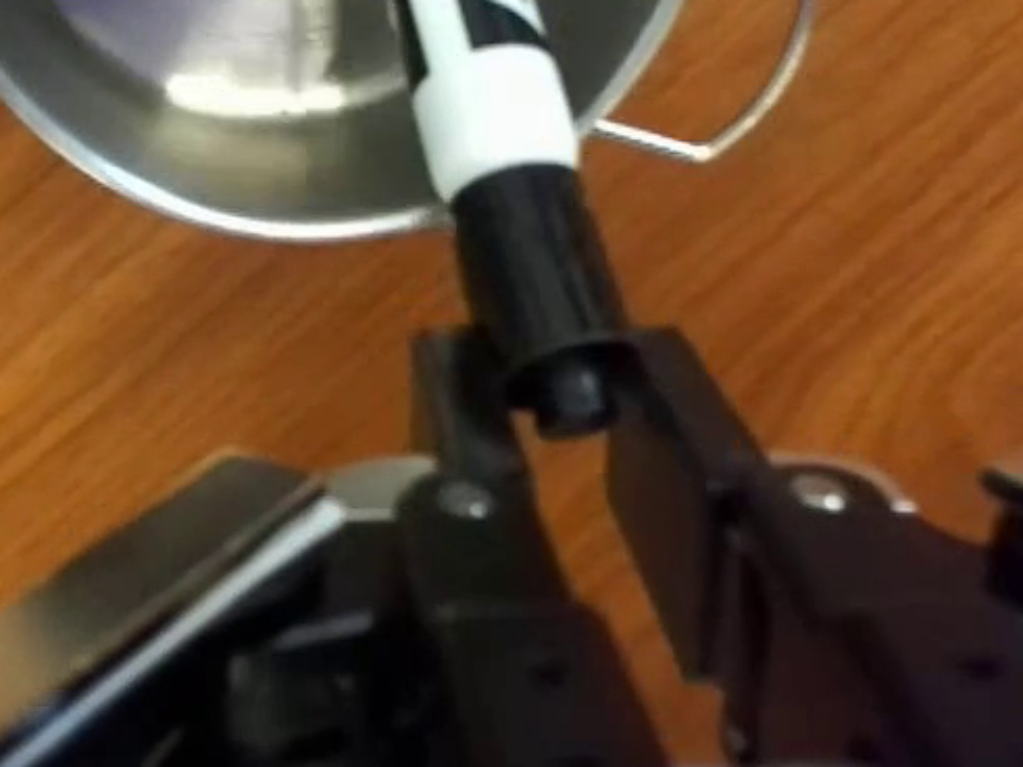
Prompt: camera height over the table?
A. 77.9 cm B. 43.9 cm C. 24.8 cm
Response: C

